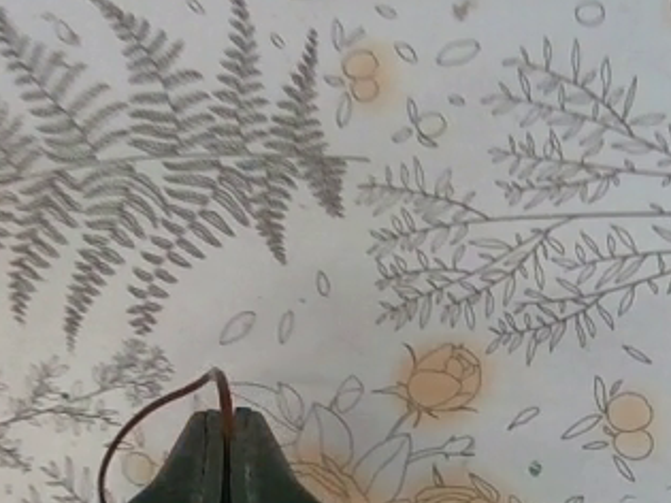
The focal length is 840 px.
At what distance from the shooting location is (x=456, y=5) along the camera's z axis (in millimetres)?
220

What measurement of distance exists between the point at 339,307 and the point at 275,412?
0.033 meters

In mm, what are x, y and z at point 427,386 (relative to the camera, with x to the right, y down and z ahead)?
(23, 35, 216)

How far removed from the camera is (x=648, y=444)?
0.207 meters

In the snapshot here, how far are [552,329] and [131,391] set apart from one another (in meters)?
0.114

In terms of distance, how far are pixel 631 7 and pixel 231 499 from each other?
6.52 inches

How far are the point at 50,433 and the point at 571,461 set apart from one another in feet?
0.468

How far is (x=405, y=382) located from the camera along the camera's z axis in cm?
21.7

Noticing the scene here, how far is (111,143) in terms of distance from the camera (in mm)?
235

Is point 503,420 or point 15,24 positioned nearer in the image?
point 503,420

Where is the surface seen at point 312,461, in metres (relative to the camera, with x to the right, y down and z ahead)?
(-0.006, 0.056, 0.220)

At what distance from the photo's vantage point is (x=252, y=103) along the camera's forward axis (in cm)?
22.8

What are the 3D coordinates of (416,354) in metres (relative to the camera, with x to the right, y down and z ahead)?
(0.020, 0.027, 0.217)

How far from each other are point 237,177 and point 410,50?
5.5cm

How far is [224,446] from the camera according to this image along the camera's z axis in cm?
12.0

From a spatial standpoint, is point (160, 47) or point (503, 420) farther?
point (160, 47)

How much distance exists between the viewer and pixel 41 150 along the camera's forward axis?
0.782ft

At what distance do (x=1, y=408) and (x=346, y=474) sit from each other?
104mm

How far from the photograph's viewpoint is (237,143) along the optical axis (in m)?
0.228

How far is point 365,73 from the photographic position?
0.223 m
